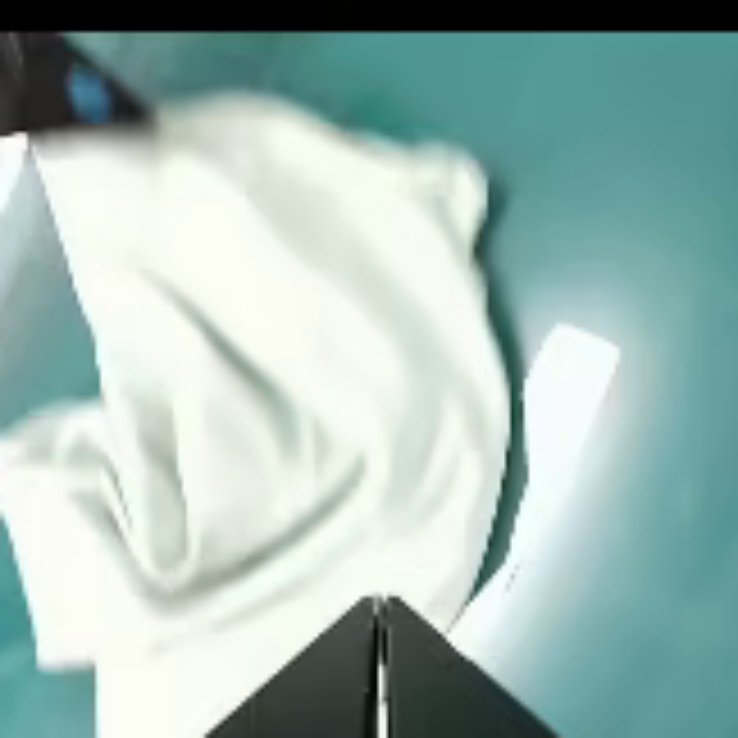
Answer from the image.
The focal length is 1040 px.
* **nearer of point (307,125) and point (485,462):** point (485,462)
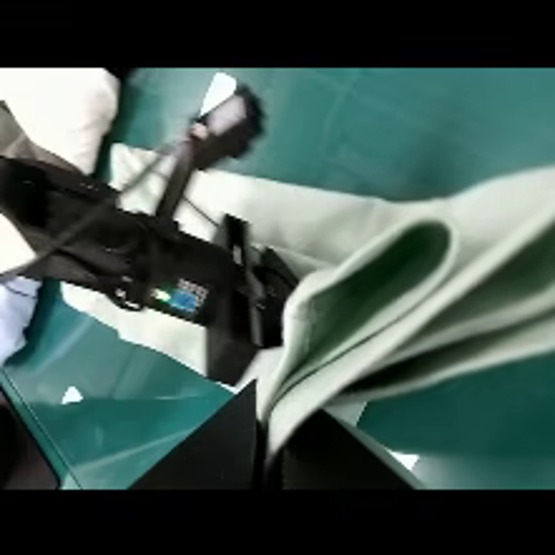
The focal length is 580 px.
* **nearer of point (207,410) and point (239,405):** point (239,405)
